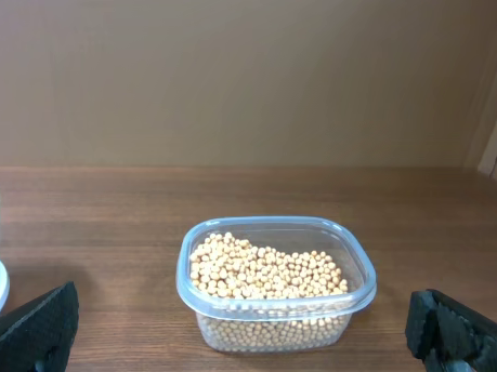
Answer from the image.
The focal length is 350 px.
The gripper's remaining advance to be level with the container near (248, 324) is twelve centimetres.
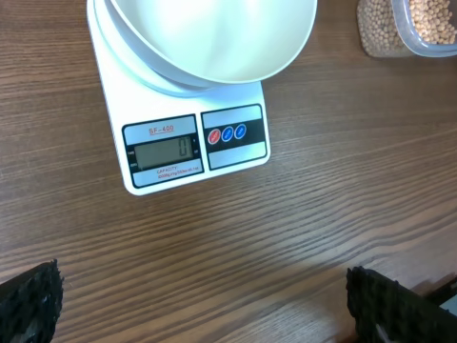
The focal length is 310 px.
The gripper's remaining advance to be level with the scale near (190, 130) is twenty centimetres.
